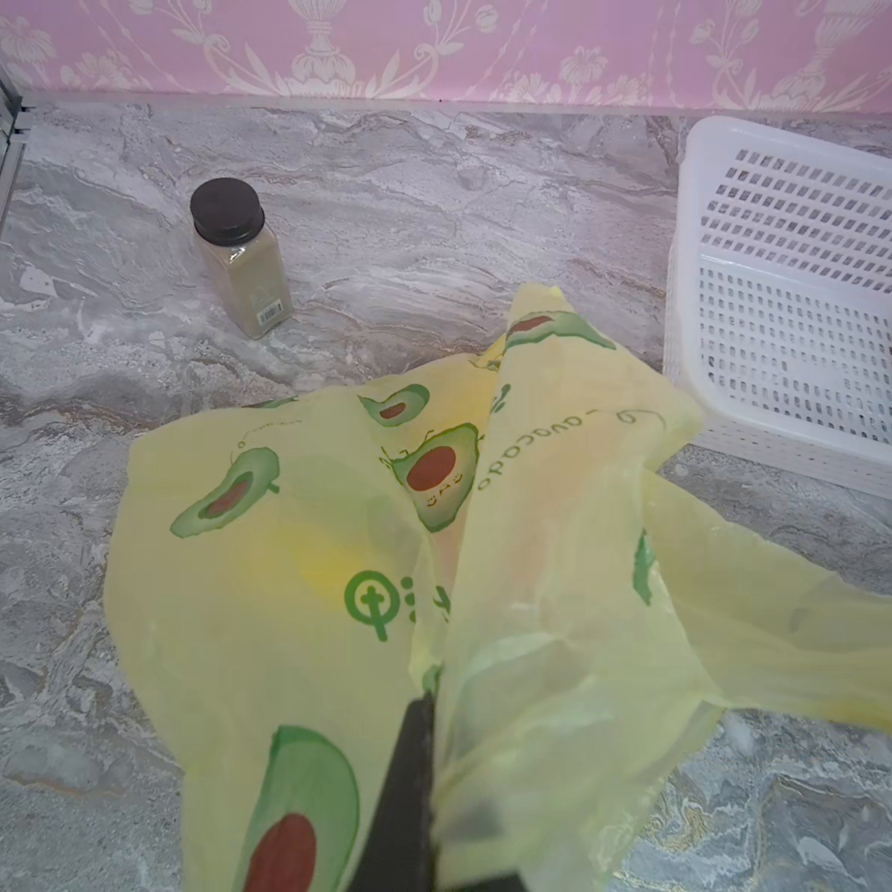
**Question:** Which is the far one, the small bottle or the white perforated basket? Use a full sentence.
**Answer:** Looking at the small bottle and the white perforated basket, the one further back is the white perforated basket.

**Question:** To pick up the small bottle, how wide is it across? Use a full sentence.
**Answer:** The small bottle is roughly 4.7 centimeters across.

